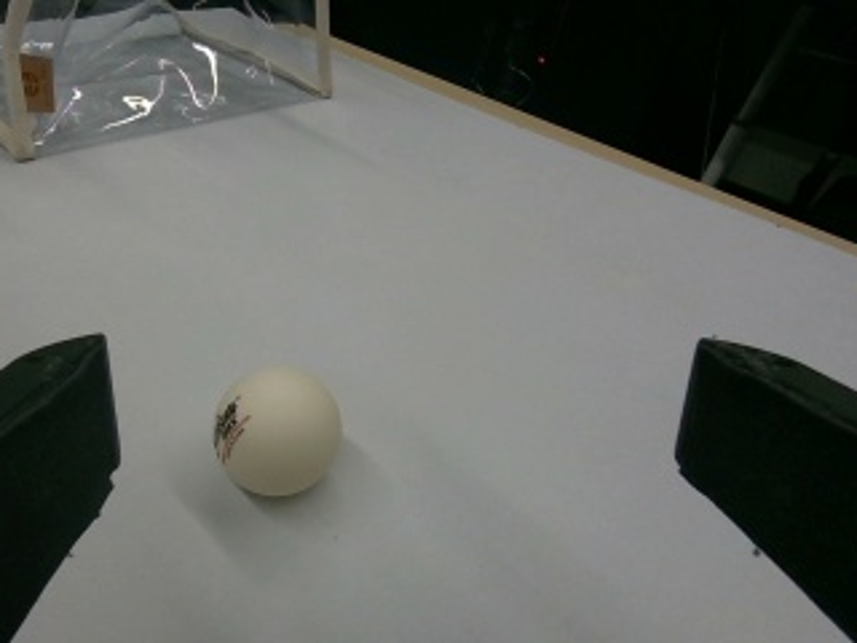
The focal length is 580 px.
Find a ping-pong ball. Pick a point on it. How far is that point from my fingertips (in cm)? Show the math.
Where the fingertips would meet: at (393, 355), depth ≈ 11.2 cm
Ping-pong ball: at (279, 413), depth ≈ 16.7 cm
Ahead = object depth − fingertip depth = 16.7 − 11.2 = 5.5 cm
Right of the fingertips ≈ -2.8 cm
Down from the fingertips ≈ 2.0 cm
Straight-line distance = √(ahead² + right² + down²) = √(5.5² + (-2.8)² + 2.0²) = 6.5 cm
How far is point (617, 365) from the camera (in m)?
0.257
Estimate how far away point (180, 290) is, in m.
0.262
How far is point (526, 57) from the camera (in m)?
1.871
